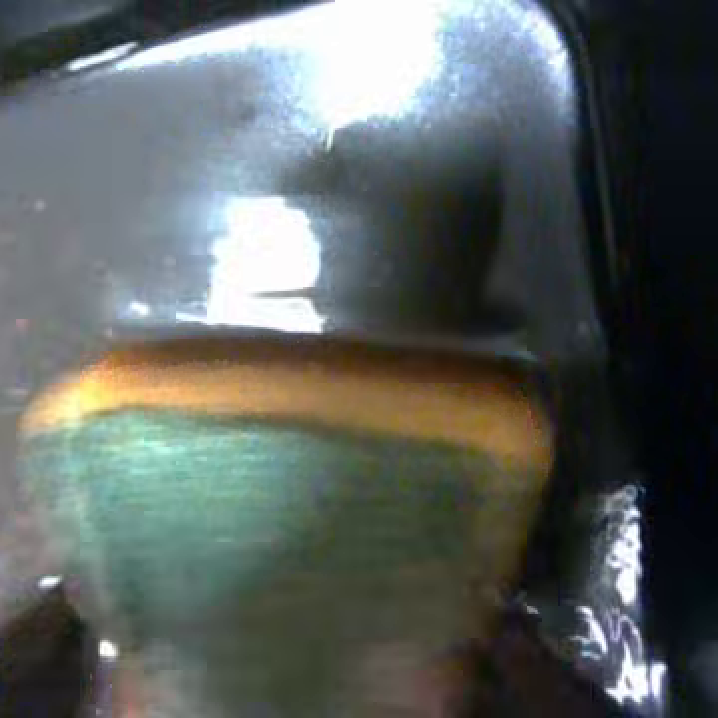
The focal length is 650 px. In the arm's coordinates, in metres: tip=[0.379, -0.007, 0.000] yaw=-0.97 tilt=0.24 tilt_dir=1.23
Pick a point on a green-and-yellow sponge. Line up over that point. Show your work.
Green-and-yellow sponge: at (292, 497)
Going straight down, the gripper lands at: (264, 594)
Offset right in the picture: about 0.005 m
Offset up in the picture: about 0.025 m
Picture right, in the arm's axes = (cos(yaw), sin(yaw)) = (cos(-0.97), sin(-0.97)) = (0.565, -0.825)
Picture up, in the arm's axes = (-sin(yaw), cos(yaw)) = (0.825, 0.565)
Move = offset right * picture right + offset up * picture up = 0.005 * (0.565, -0.825) + 0.025 * (0.825, 0.565) = (0.023, 0.010) m
Goal = tip + move = (0.379, -0.007) + (0.023, 0.010) = (0.402, 0.003) m
Distance to move = sqrt(0.023^2 + 0.010^2) = 0.025 m
Lined up to begin with (within 0.02 m)? 0.025 >= 0.02, so no
